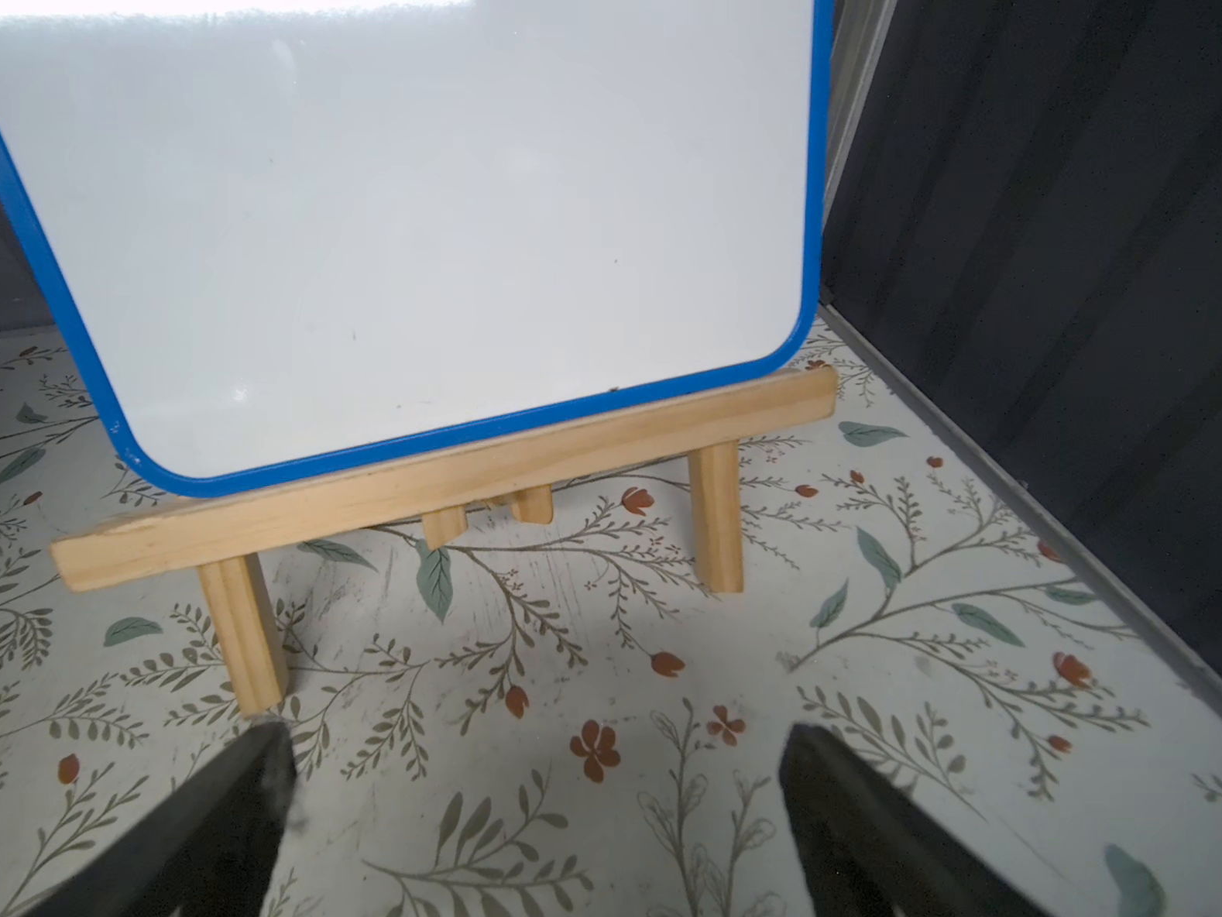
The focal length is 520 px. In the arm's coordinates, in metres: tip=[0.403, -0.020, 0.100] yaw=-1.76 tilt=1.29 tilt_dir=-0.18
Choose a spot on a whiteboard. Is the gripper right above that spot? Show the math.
Whiteboard: at (386, 227)
Spot straight below the gripper: (552, 876)
Gap right in the picture ≈ -0.039 m
Gap up in the picture ≈ 0.096 m
Picture right, in the arm's axes = (cos(yaw), sin(yaw)) = (cos(-1.76), sin(-1.76)) = (-0.188, -0.982)
Picture up, in the arm's axes = (-sin(yaw), cos(yaw)) = (0.982, -0.188)
Move = gap right * picture right + gap up * picture up = -0.039 * (-0.188, -0.982) + 0.096 * (0.982, -0.188) = (0.102, 0.020) m
New position = tip + move = (0.403, -0.020) + (0.102, 0.020) = (0.505, 0.000) m
Length of the move = sqrt(0.102^2 + 0.020^2) = 0.104 m
Lined up (within 0.02 m)? 0.104 >= 0.02, so no
